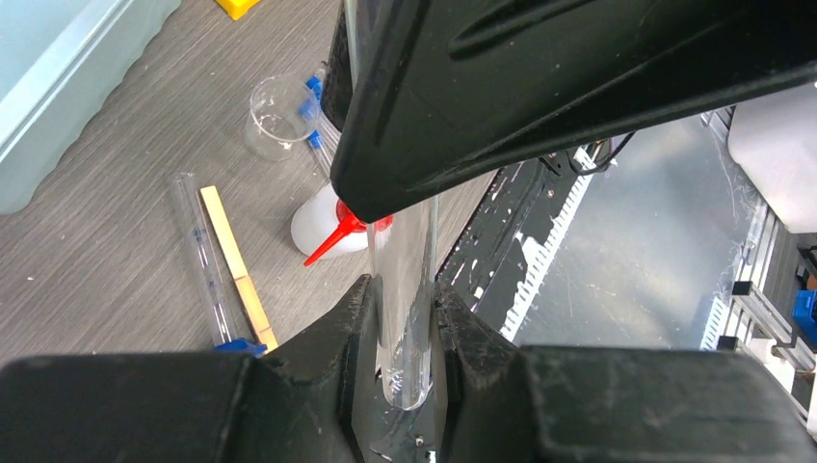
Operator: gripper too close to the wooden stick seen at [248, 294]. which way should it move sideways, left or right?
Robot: right
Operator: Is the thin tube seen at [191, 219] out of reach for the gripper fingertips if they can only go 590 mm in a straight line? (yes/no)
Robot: no
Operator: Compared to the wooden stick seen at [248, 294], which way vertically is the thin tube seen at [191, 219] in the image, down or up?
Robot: up
